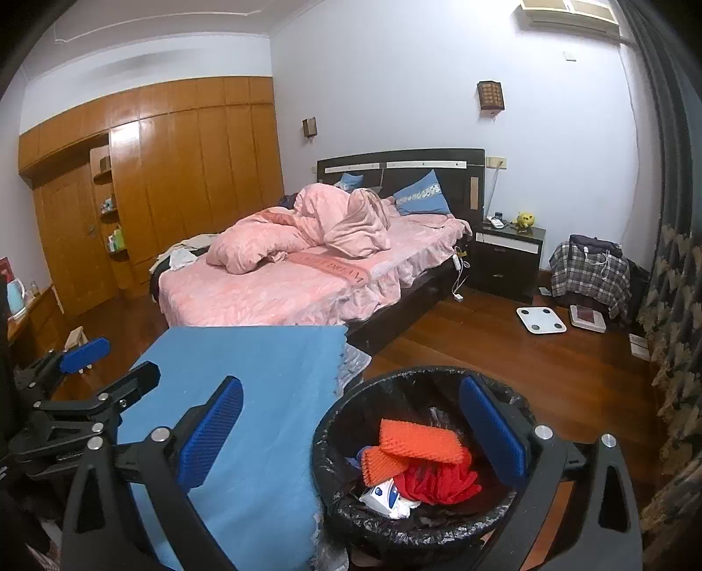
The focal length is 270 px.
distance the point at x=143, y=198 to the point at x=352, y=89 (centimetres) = 261
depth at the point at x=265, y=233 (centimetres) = 128
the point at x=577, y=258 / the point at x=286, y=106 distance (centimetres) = 375
